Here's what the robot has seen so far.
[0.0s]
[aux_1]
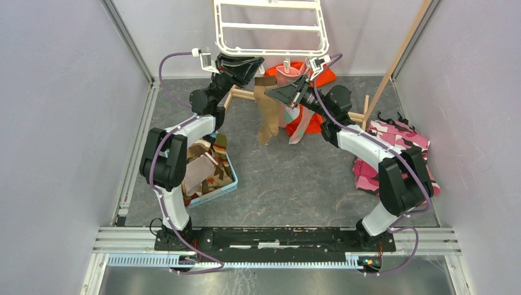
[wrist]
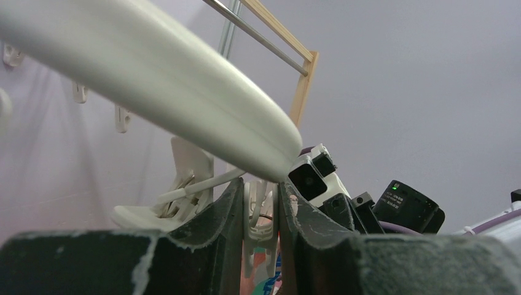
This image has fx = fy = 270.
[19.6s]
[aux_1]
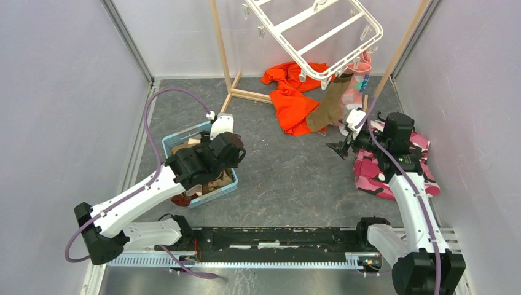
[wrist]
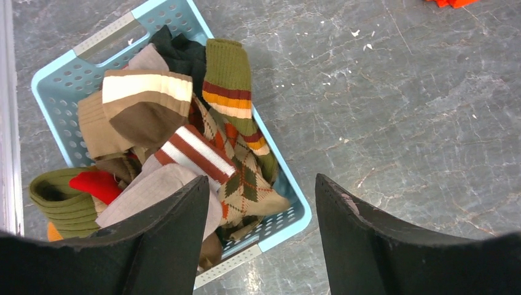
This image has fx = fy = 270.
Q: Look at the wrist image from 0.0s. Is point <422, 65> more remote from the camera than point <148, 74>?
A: yes
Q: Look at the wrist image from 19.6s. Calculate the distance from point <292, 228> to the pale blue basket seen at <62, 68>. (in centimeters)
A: 31.2 cm
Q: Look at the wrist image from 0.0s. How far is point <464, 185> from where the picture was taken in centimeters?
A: 68.2 cm
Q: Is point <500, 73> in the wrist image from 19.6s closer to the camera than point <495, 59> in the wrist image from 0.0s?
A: yes
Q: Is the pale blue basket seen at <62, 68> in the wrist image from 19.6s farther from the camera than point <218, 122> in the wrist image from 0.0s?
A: yes
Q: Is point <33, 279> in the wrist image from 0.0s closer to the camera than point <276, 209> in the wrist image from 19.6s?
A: yes
